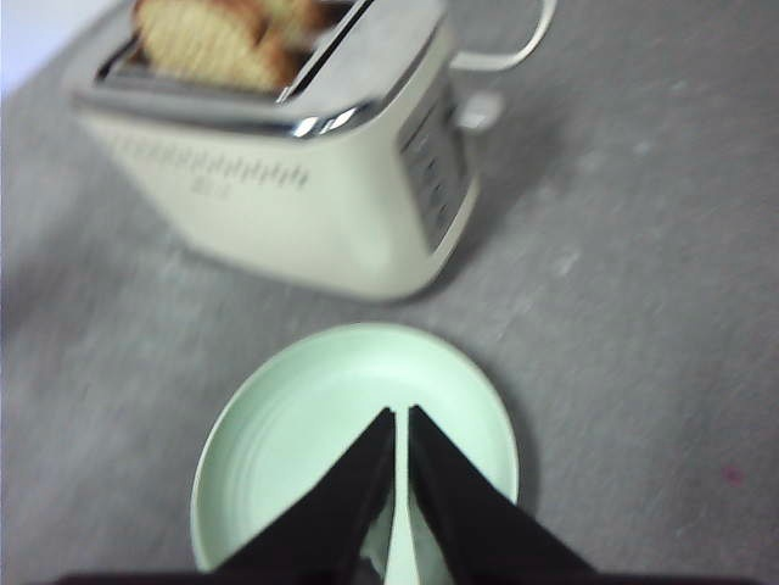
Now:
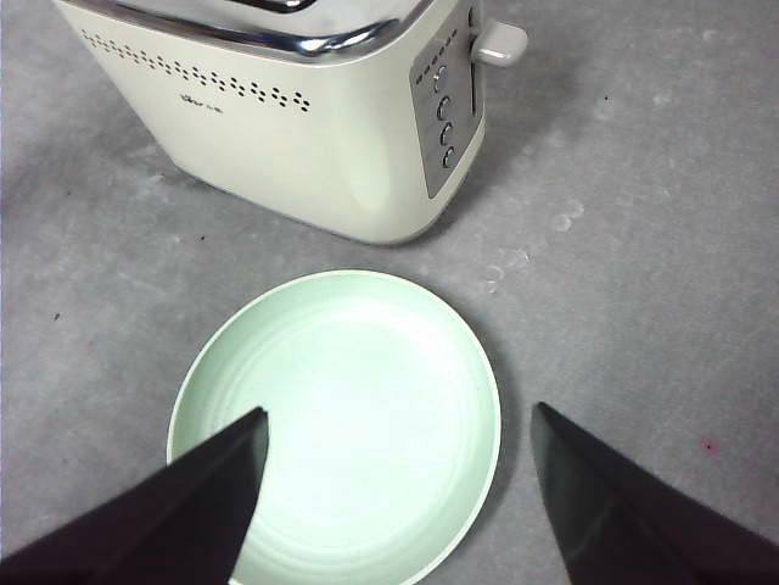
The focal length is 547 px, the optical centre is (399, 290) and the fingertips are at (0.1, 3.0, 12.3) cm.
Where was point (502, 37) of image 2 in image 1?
[478, 105]
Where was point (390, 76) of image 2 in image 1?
[375, 150]
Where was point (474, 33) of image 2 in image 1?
[452, 105]
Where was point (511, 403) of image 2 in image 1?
[528, 444]
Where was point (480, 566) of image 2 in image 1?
out of view
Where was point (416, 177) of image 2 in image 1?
[414, 236]
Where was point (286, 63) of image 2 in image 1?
[282, 148]
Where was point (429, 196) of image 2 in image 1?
[428, 253]
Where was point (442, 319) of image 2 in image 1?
[451, 367]
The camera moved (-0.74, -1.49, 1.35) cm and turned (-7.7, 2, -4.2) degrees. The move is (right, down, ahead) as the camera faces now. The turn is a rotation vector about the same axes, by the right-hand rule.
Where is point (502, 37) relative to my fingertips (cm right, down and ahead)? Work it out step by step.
In image 1: (478, 105)
Lens distortion: small, but the shift is too small to rely on once the turn is undone
Estimated depth ≈ 31.4 cm
Right of the camera = (x − centre x) × depth / focal length = (502 − 399) × 31.4 / 547 = 5.9 cm
Down from the camera = (y − centre y) × depth / focal length = (37 − 290) × 31.4 / 547 = -14.5 cm
Offset = (right, down, depth) − fingertips = (5.9, -14.5, 31.4) − (0.1, 3.0, 12.3) = (5.8, -17.5, 19.1) cm
Between the fingers? no
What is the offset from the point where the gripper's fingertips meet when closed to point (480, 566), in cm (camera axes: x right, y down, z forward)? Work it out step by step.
In image 1: out of view, so can't triangulate
Estimated depth ≈ 30.1 cm
Right of the camera ≈ 4.4 cm
Down from the camera ≈ 15.0 cm
Offset = (right, down, depth) − fingertips = (4.4, 15.0, 30.1) − (0.1, 3.0, 12.3) = (4.3, 12.0, 17.8) cm
Between the fingers? no
